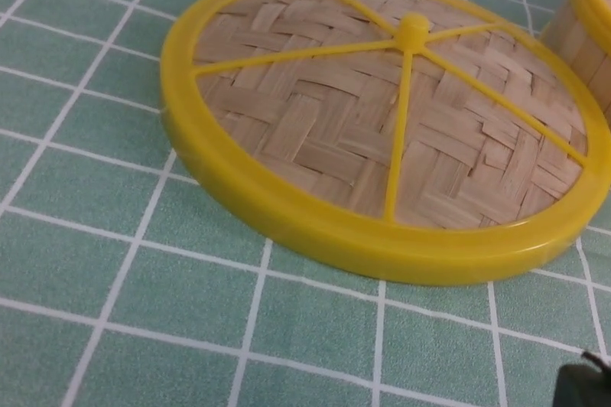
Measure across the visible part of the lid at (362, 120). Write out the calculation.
Physical span ≈ 20.3 cm
Edges: (163, 54), (601, 200)
Span in the image = √((601 − 163)² + (200 − 54)²) = 462 px
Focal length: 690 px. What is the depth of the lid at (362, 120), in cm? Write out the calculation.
Depth = focal length × physical span ÷ span in the image = 690 × 20.3 ÷ 462 = 30.3 cm
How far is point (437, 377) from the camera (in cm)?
24.5
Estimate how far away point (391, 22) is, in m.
0.335
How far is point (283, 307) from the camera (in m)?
0.248
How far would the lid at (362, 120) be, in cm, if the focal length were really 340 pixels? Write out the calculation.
Depth = focal length × physical span ÷ span in the image = 340 × 20.3 ÷ 462 = 14.9 cm
